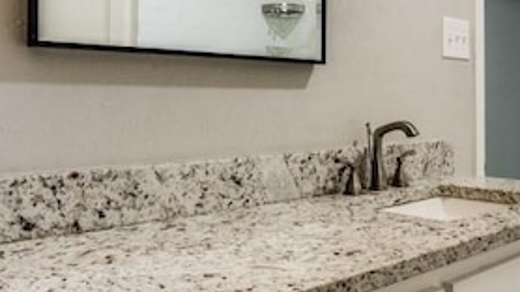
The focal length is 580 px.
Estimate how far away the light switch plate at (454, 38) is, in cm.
182.6
